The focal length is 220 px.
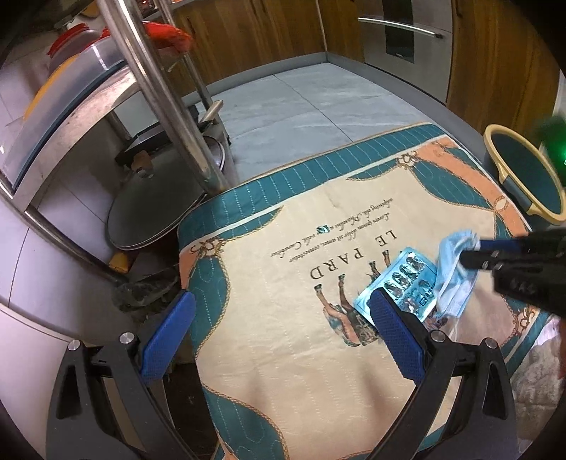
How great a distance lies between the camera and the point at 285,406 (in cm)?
15.9

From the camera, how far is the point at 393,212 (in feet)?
0.811

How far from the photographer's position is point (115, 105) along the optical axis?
161mm

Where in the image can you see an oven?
(400, 39)

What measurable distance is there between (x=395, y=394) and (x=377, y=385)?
0.87 inches

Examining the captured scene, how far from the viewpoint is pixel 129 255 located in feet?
1.093

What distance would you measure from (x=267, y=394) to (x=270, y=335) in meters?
0.063

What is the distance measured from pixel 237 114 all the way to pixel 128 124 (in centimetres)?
54.2

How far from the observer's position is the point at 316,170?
0.305 metres

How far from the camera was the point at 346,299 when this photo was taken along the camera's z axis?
0.673 ft

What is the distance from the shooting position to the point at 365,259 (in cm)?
22.5

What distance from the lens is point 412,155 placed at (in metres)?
0.286

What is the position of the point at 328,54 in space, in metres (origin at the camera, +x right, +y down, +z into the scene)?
(0.349, -1.292, 1.162)

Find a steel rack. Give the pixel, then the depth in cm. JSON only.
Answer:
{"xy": [156, 92], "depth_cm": 17.2}

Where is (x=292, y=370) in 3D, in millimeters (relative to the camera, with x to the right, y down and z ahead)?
(11, 133, 179)

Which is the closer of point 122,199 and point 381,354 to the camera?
point 381,354

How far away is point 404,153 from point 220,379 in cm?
39.5

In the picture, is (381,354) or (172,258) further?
(172,258)

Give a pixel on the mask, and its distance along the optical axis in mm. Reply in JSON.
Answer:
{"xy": [455, 272], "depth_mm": 147}

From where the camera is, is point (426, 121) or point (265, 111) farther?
point (265, 111)
